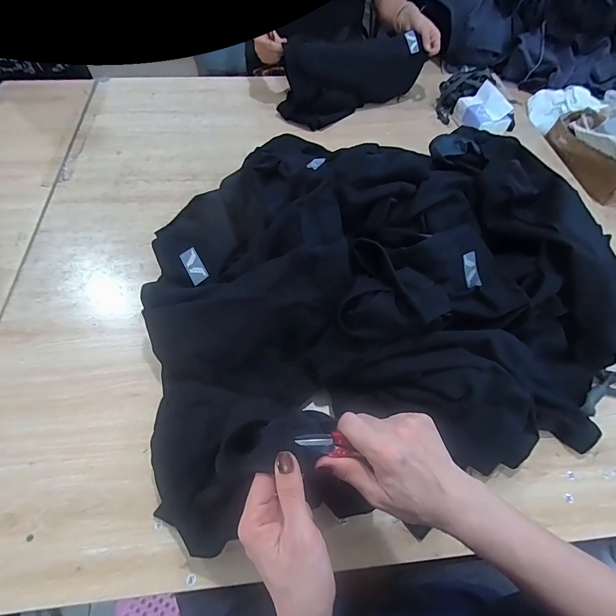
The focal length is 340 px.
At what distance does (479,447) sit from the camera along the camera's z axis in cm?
46.1

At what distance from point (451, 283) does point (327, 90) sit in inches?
25.71

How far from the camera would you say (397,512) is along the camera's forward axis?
278 millimetres

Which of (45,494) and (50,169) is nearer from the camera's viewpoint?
(45,494)

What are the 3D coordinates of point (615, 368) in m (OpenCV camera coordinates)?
(0.500, 0.098, 0.560)

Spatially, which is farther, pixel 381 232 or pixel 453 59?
pixel 453 59

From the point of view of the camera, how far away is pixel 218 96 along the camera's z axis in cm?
92.7

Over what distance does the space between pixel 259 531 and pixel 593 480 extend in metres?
0.489

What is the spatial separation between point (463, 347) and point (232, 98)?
2.835 feet

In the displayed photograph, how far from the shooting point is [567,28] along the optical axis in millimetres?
1022

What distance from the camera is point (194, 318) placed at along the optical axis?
1.605 feet

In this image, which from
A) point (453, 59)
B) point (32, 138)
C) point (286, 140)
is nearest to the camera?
point (286, 140)

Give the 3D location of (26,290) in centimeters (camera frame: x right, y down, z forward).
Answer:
(-49.3, -3.0, 60.5)

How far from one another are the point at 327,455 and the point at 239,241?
33.5cm

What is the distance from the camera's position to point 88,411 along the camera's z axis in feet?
1.655

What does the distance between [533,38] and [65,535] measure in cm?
153.7

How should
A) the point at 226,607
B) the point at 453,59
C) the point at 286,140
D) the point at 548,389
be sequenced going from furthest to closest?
the point at 453,59 > the point at 286,140 > the point at 548,389 > the point at 226,607

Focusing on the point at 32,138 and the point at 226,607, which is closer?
the point at 226,607

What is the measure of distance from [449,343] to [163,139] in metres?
0.787

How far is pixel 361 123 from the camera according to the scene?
912 millimetres

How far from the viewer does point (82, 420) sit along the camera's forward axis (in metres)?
0.498

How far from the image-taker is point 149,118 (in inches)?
34.06

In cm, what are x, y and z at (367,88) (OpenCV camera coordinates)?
(15.5, -57.0, 89.6)
